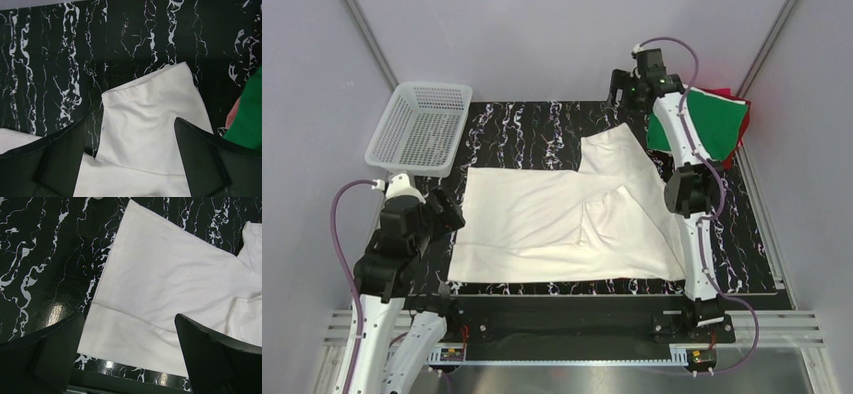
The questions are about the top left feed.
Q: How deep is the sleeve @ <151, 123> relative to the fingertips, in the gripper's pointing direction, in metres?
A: Looks like 0.080 m.
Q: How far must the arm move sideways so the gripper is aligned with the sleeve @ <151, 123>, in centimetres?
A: That's 3.8 cm right.
